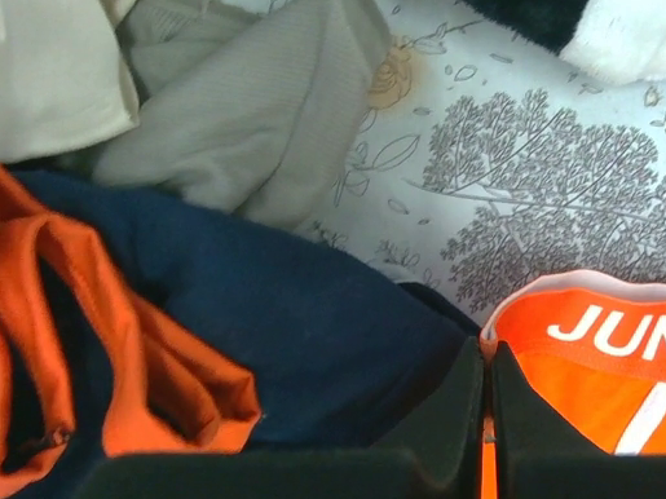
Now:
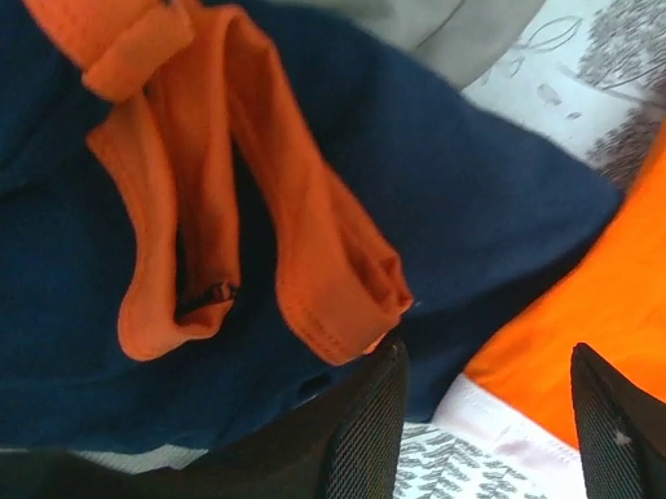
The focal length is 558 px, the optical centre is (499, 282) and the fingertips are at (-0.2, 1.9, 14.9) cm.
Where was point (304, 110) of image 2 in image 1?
[135, 273]
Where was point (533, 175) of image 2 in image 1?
[357, 308]
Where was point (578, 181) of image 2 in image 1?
[399, 311]
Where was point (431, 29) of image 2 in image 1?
[261, 178]
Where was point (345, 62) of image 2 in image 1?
[170, 229]
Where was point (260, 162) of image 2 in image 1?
[98, 321]
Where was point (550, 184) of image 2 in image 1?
[371, 315]
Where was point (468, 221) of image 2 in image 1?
[307, 349]
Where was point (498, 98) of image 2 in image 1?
[352, 216]
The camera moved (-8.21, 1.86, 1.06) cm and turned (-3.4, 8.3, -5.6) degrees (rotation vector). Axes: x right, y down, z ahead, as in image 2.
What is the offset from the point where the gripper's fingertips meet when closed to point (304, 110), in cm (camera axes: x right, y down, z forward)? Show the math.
Same point in image 1: (135, 273)
Lens distortion: small
With the camera's turn undone = (135, 273) rotated by (3.4, -8.3, 5.6) degrees = (9, 193)
Shift in x = 9 − 304 = -295 px
Pixels from centre = 9 − 499 = -490 px
Depth = (focal length × move right − pixels from centre × move ahead) / shift = (558 × (-8.21) − (-490) × 1.06) / (-295) = (-4581.18 − (-519.4)) / (-295) = -4061.78 / (-295) = 13.8 cm
Right of the camera = (x − centre x) × depth / focal length = (304 − 499) × 13.8 / 558 = -4.8 cm
Down from the camera = (y − centre y) × depth / focal length = (110 − 282) × 13.8 / 558 = -4.3 cm
From the fingertips = (right, down, depth) − fingertips = (-4.8, -4.3, 13.8) − (-0.2, 1.9, 14.9) = (-4.6, -6.2, -1.1) cm
Between the fingers? no
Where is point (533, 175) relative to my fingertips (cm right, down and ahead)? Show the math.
Same point in image 1: (357, 308)
Lens distortion: small
With the camera's turn undone = (357, 308) rotated by (3.4, -8.3, 5.6) degrees = (267, 257)
Shift in x = 267 − 533 = -266 px
Pixels from centre = 267 − 499 = -232 px
Depth = (focal length × move right − pixels from centre × move ahead) / shift = (558 × (-8.21) − (-232) × 1.06) / (-266) = (-4581.18 − (-245.92)) / (-266) = -4335.26 / (-266) = 16.3 cm
Right of the camera = (x − centre x) × depth / focal length = (533 − 499) × 16.3 / 558 = 1.0 cm
Down from the camera = (y − centre y) × depth / focal length = (175 − 282) × 16.3 / 558 = -3.1 cm
From the fingertips = (right, down, depth) − fingertips = (1.0, -3.1, 16.3) − (-0.2, 1.9, 14.9) = (1.2, -5.0, 1.4) cm
Between the fingers? no
